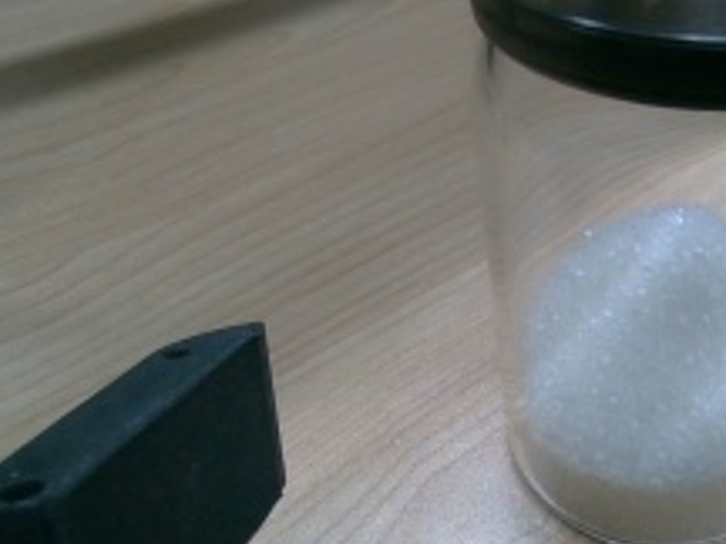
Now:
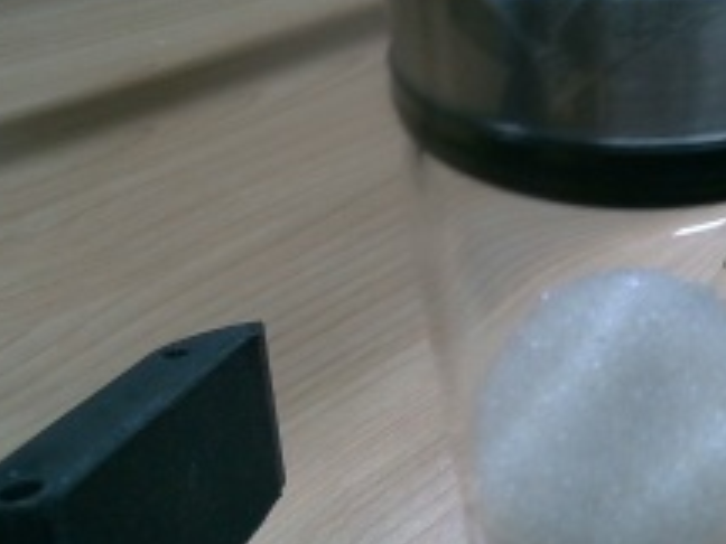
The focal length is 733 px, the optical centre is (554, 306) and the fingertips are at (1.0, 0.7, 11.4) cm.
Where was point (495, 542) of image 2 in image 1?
[541, 458]
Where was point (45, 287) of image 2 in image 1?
[87, 216]
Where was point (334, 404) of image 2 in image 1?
[377, 332]
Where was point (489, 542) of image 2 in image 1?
[533, 460]
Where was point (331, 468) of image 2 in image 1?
[374, 392]
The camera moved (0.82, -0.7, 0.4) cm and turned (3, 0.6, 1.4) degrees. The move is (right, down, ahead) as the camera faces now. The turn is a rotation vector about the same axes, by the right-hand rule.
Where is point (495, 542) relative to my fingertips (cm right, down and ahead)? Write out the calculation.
In image 1: (541, 458)
Lens distortion: small
Without the rotation = (541, 458) rotated by (-3, -0.6, -1.4) degrees = (537, 499)
Disparity in y = 499 - 542 = -43 px
Pixels from centre = 499 - 306 = 193 px
Depth = (focal length × move down - pixels from centre × move ahead) / disparity = (733 × (-0.7) - 193 × 0.4) / (-43) = (-513.1 - 77.2) / (-43) = -590.3 / (-43) = 13.7 cm
Right of the camera = (x - centre x) × depth / focal length = (495 - 554) × 13.7 / 733 = -1.1 cm
Down from the camera = (y - centre y) × depth / focal length = (542 - 306) × 13.7 / 733 = 4.4 cm
From the fingertips = (right, down, depth) - fingertips = (-1.1, 4.4, 13.7) - (1.0, 0.7, 11.4) = (-2.1, 3.7, 2.3) cm
Between the fingers? no
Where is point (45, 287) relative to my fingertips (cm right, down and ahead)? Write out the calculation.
In image 1: (87, 216)
Lens distortion: small
Without the rotation = (87, 216) rotated by (-3, -0.6, -1.4) degrees = (77, 266)
Disparity in x = 77 - 45 = 32 px
Pixels from centre = 77 - 554 = -477 px
Depth = (focal length × move right - pixels from centre × move ahead) / disparity = (733 × 0.82 - (-477) × 0.4) / 32 = (601.06 - (-190.8)) / 32 = 791.86 / 32 = 24.7 cm
Right of the camera ≈ -17.3 cm
Down from the camera ≈ -0.7 cm
From the fingertips = (right, down, depth) - fingertips = (-17.3, -0.7, 24.7) - (1.0, 0.7, 11.4) = (-18.3, -1.4, 13.3) cm
Between the fingers? no
